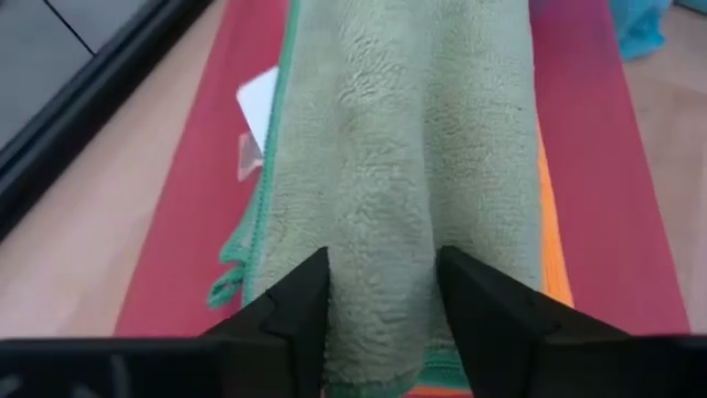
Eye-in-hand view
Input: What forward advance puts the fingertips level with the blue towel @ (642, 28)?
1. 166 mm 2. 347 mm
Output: 1
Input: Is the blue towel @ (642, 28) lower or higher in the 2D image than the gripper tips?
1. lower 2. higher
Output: 2
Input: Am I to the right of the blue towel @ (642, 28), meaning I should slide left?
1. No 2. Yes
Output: 1
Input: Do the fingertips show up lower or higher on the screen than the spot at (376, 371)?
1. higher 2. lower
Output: 1
